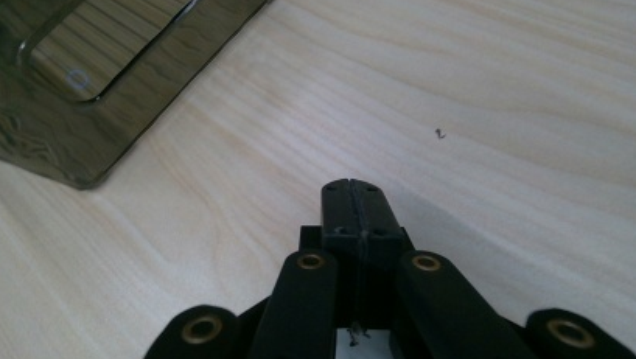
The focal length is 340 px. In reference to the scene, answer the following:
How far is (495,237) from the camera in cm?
12.2

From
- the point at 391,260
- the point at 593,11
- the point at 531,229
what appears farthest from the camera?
the point at 593,11

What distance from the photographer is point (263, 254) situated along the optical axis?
136mm

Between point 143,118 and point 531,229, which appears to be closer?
point 531,229

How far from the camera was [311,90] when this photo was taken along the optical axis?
16.0 centimetres

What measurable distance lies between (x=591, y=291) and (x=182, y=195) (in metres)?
0.160

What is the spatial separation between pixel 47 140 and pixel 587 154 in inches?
8.23

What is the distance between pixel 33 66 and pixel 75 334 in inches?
4.23

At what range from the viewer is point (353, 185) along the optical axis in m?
0.102

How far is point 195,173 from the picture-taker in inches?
6.17

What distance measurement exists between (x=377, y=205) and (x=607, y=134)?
0.104 metres

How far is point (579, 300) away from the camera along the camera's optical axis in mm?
110

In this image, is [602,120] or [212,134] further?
[212,134]

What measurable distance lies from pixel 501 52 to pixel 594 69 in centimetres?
3.5

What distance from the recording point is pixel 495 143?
0.134 m

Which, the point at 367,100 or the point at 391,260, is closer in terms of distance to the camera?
the point at 391,260

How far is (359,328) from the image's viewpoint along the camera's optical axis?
0.256ft

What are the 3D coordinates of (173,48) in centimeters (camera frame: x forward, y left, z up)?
(15.5, 6.7, 6.0)

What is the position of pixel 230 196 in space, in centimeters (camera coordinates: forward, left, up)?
(14.9, 3.8, -0.8)

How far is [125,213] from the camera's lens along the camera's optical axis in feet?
0.513

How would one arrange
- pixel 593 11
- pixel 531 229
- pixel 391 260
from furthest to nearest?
pixel 593 11, pixel 531 229, pixel 391 260

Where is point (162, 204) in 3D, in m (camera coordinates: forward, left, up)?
(0.154, 0.071, -0.011)

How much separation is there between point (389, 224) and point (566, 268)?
0.256ft
